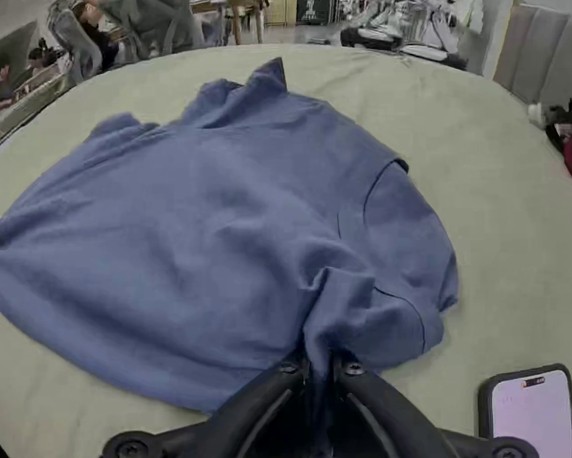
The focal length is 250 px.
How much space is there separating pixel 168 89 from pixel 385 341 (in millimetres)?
585

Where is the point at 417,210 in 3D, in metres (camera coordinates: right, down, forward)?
(0.102, -0.015, 0.182)

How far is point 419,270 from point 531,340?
10.7 centimetres

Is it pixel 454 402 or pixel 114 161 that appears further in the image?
pixel 114 161

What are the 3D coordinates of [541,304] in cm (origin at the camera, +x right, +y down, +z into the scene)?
(19.9, 5.9, 12.4)

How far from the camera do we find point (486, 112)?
371 mm

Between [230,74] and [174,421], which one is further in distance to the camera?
[230,74]

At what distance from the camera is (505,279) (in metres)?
0.145

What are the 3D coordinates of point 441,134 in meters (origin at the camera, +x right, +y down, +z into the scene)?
(0.207, -0.133, 0.288)

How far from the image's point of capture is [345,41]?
2830mm

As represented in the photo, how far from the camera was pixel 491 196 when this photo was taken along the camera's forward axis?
0.206 m

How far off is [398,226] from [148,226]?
186 mm

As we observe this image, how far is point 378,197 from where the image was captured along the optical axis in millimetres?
195

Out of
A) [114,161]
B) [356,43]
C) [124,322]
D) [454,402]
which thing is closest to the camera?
[454,402]

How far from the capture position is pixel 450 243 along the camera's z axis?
0.157m

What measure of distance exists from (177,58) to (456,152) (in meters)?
0.985

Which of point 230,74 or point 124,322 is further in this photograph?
point 230,74

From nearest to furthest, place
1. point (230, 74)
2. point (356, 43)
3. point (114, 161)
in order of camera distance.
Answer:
point (114, 161)
point (230, 74)
point (356, 43)

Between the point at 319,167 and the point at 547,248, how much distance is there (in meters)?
0.242

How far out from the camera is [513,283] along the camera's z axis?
0.462ft

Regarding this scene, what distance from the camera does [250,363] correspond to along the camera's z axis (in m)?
0.119

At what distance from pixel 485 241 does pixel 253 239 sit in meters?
0.188

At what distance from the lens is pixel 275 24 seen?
495.2 cm
